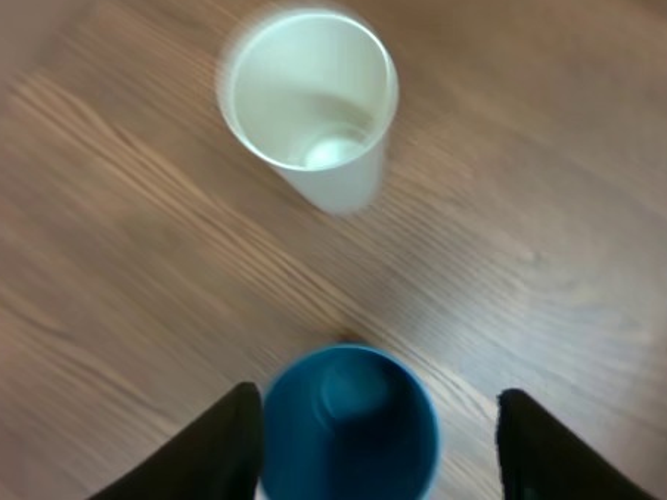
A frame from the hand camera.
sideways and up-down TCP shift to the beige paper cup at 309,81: Left 1.9 inches; up 1.0 inches
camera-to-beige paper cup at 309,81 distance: 12.1 inches
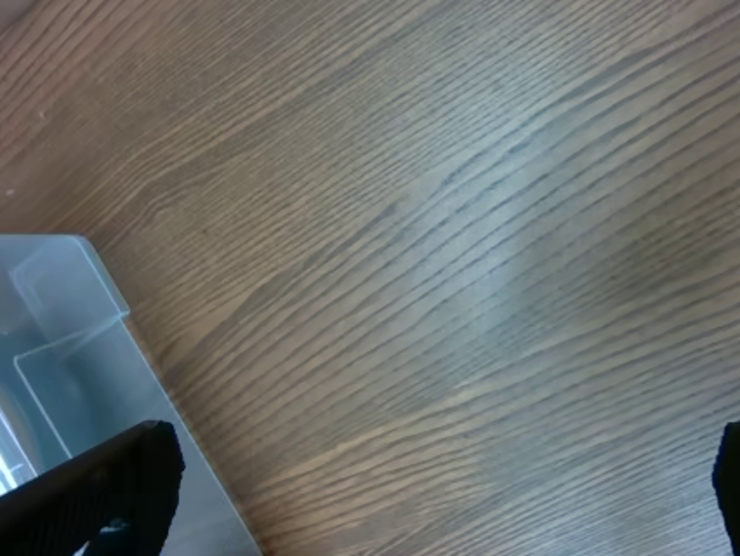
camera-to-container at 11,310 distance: 13.6 inches
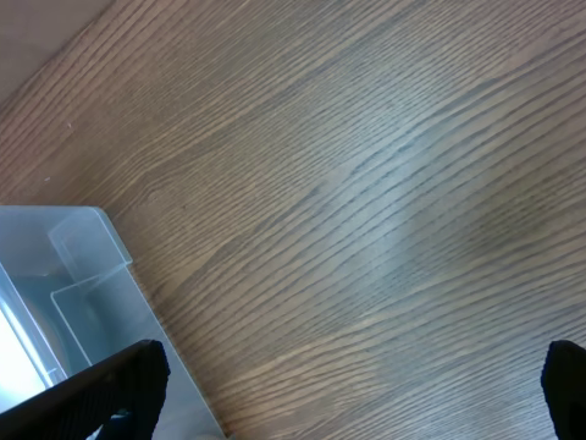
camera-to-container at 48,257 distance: 14.0 inches
